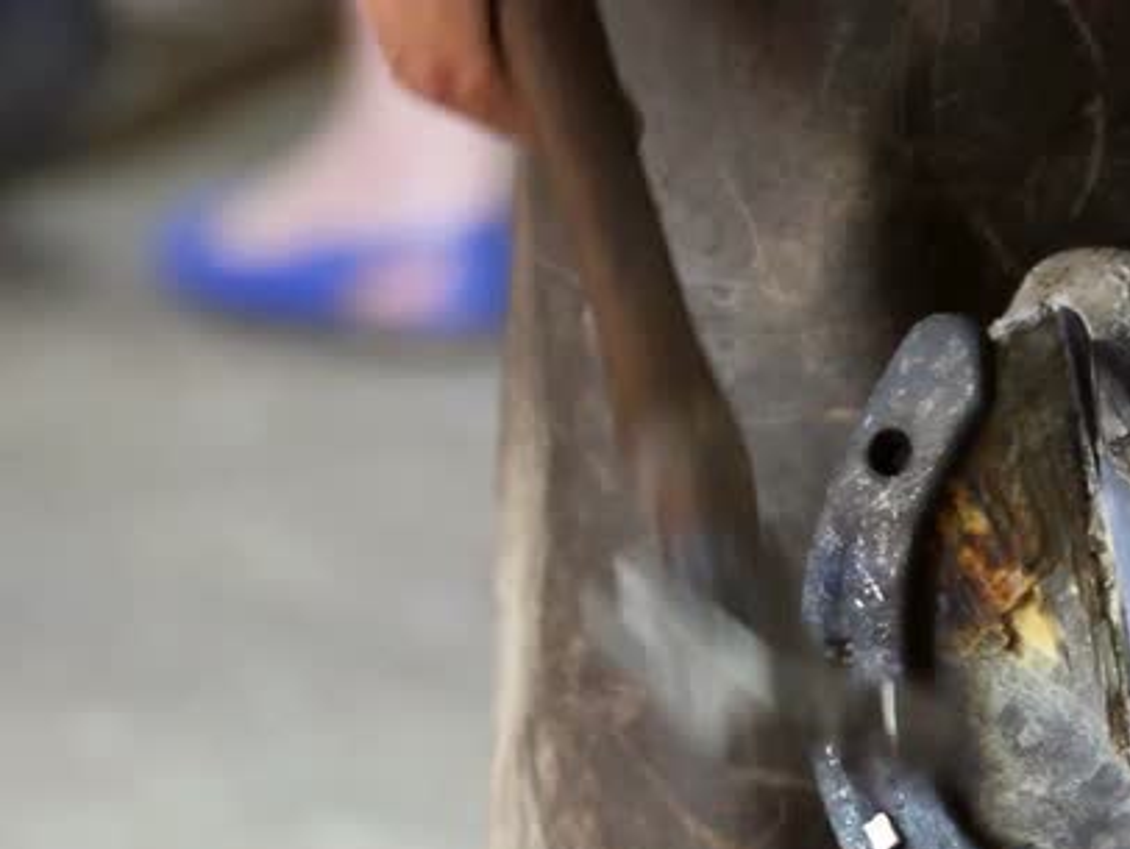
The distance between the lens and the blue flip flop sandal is 8 feet.
